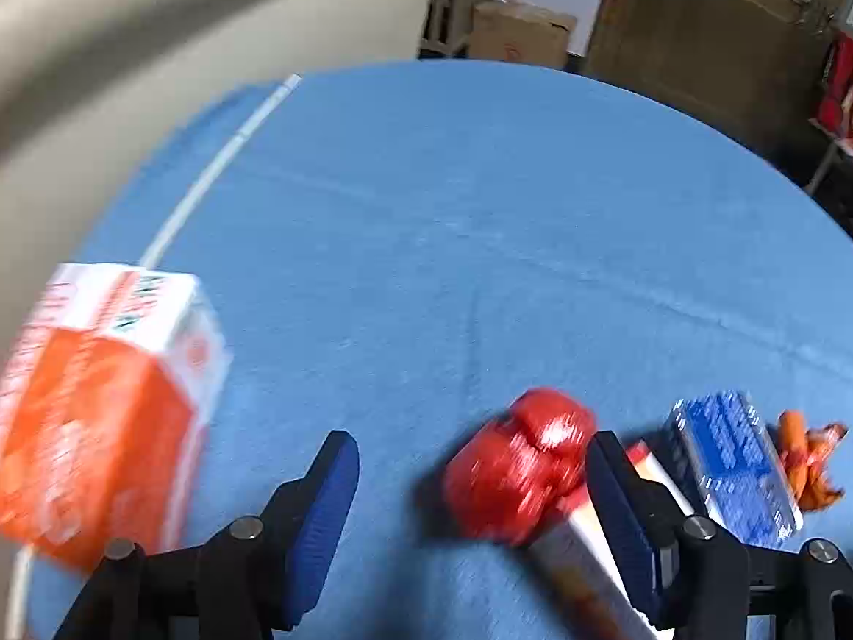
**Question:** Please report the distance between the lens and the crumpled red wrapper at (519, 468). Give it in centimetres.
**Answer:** 15.8 centimetres, roughly.

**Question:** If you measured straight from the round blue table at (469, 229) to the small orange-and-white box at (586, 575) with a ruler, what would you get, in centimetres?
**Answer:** Roughly 22.8 centimetres.

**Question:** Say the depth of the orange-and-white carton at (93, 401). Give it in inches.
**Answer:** Looks like 4.4 inches.

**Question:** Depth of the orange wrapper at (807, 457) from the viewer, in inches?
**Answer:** It's 7.9 inches away.

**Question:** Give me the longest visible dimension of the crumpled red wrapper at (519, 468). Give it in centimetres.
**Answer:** It measures roughly 7.0 centimetres.

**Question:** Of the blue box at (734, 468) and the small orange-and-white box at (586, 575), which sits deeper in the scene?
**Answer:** The blue box is farther.

